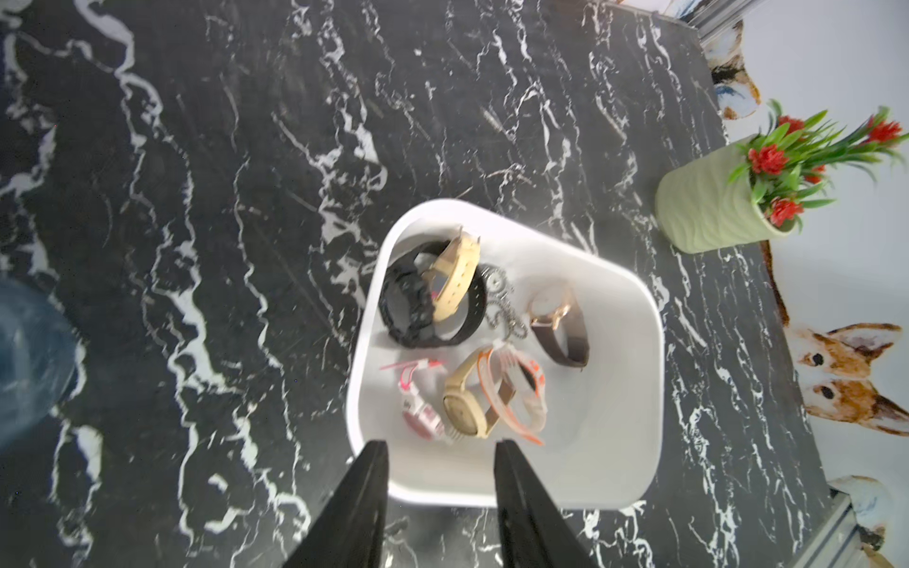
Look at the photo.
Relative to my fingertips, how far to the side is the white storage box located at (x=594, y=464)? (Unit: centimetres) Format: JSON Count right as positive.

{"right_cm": 12.2}

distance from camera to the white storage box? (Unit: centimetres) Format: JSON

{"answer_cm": 25.8}

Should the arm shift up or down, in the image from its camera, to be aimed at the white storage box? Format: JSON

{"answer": "down"}

